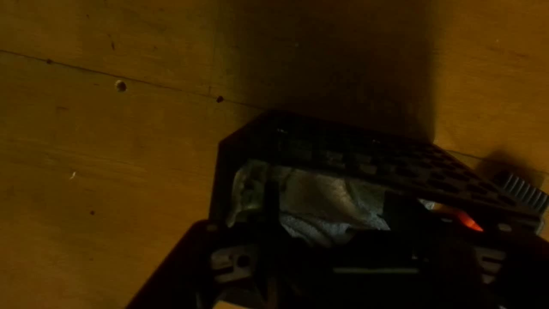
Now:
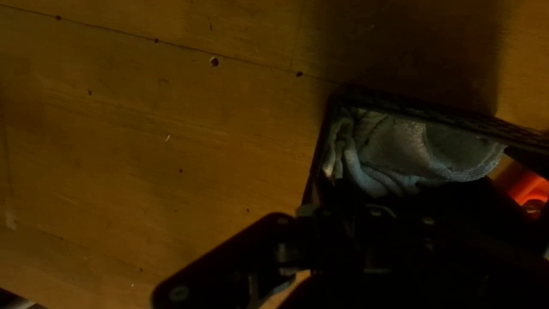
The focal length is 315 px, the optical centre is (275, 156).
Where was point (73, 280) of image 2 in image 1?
out of view
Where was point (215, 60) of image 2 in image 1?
[122, 84]
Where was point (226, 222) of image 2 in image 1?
[150, 270]
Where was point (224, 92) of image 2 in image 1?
[136, 120]
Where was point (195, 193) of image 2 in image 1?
[112, 237]
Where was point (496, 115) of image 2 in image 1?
[435, 141]
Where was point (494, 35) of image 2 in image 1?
[427, 55]
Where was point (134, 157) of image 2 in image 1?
[35, 198]
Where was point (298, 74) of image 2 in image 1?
[219, 99]
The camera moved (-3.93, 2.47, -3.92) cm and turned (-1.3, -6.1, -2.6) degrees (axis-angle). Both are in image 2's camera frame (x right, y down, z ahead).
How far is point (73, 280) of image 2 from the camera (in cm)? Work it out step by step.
Same point in image 1: out of view, so can't triangulate
Depth ≈ 49.1 cm
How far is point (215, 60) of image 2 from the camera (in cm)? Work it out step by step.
Same point in image 1: (122, 84)
Lens distortion: small
Without the rotation = (122, 84) rotated by (1.3, 6.1, 2.6) degrees = (164, 74)
Shift in x = 164 − 215 = -51 px
Pixels from centre = 164 − 275 = -111 px
Depth = (focal length × move right − pixels from centre × move ahead) ÷ shift = (315 × (-3.93) − (-111) × (-3.92)) ÷ (-51) = (-1237.95 − 435.12) ÷ (-51) = -1673.07 ÷ (-51) = 32.8 cm
